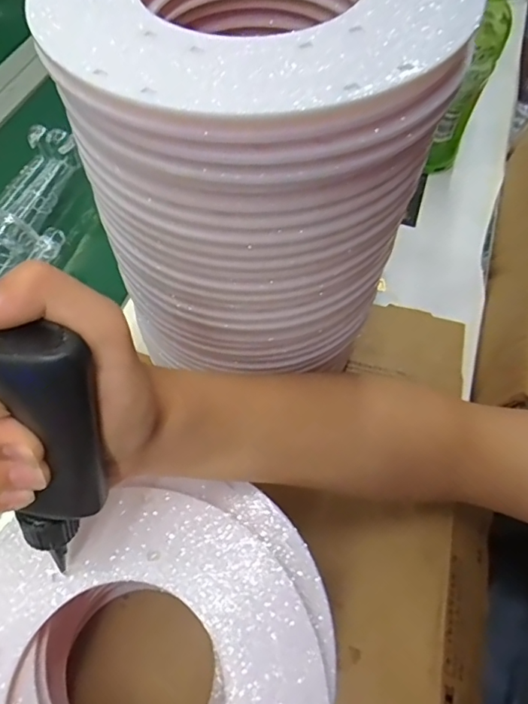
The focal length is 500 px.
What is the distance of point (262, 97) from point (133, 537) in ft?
0.738

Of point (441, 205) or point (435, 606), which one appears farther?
point (441, 205)

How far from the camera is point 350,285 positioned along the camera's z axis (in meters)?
0.295

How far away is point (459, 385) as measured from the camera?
46.7 cm

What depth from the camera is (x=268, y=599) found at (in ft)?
0.845

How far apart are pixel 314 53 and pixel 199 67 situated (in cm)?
4.4

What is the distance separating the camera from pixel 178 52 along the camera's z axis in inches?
7.25

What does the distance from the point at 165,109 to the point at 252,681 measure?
0.832ft

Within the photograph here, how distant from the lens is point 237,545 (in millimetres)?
269

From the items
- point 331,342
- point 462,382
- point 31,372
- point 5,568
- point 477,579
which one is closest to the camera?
point 31,372

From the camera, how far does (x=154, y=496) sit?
0.921ft

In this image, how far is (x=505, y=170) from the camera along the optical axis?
1.972 feet

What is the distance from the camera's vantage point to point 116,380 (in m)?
0.181

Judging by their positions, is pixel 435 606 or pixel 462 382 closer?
pixel 435 606

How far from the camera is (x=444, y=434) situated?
0.336 meters

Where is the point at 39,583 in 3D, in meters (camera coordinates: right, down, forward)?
(-0.118, 0.120, 0.257)

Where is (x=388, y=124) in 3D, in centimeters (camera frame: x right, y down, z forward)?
(4.8, -9.0, 19.5)

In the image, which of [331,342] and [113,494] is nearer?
[113,494]

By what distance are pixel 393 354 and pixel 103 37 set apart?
363 millimetres

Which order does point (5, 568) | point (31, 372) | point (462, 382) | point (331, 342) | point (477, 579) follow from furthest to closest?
point (462, 382)
point (477, 579)
point (331, 342)
point (5, 568)
point (31, 372)

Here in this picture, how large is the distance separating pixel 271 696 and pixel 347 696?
0.134 meters

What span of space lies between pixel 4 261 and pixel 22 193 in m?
0.097

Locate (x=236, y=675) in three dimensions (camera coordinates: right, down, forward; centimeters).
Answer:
(-1.4, 15.4, 24.3)
